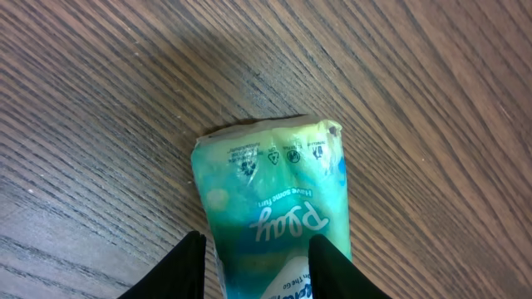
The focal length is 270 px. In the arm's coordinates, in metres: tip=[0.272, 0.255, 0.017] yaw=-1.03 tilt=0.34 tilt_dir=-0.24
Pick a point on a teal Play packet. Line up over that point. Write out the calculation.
Teal Play packet: pixel (270, 199)
Going straight down, the gripper lands at: (263, 247)
Offset right in the image ≈ 0.002 m
Offset up in the image ≈ 0.019 m
Image right, in the arm's axes = (cos(yaw), sin(yaw)) = (cos(-1.03), sin(-1.03)) = (0.515, -0.857)
Image up, in the arm's axes = (-sin(yaw), cos(yaw)) = (0.857, 0.515)
Move = offset right * image right + offset up * image up = 0.002 * (0.515, -0.857) + 0.019 * (0.857, 0.515) = (0.017, 0.008) m
New position = tip + move = (0.272, 0.255) + (0.017, 0.008) = (0.289, 0.263) m
Distance to move = sqrt(0.017^2 + 0.008^2) = 0.019 m
Lined up already (within 0.02 m)? 0.019 < 0.02, so yes
